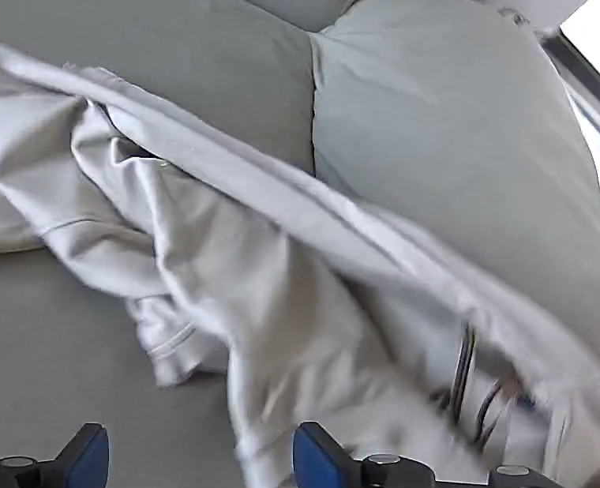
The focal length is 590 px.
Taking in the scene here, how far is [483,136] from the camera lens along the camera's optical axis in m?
0.429

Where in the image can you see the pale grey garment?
(203, 247)

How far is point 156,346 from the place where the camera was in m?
0.234

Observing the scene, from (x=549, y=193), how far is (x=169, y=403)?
1.085ft

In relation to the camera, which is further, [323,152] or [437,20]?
[437,20]

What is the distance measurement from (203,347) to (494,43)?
1.405ft

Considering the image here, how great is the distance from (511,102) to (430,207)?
160 millimetres

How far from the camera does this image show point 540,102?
49.8 cm

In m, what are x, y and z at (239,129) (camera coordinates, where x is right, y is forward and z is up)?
(-0.037, 0.367, 0.073)

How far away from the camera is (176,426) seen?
0.222 meters

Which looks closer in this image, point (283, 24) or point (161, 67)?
point (161, 67)

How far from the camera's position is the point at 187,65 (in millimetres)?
370

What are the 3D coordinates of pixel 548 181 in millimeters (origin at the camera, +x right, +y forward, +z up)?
(196, 433, 51)

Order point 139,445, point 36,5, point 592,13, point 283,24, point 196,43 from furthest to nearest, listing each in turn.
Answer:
point 592,13, point 283,24, point 196,43, point 36,5, point 139,445

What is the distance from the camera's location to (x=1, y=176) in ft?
0.744

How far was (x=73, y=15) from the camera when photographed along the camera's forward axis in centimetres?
33.3

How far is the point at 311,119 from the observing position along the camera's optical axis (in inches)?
16.86

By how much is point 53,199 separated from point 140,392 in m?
0.090
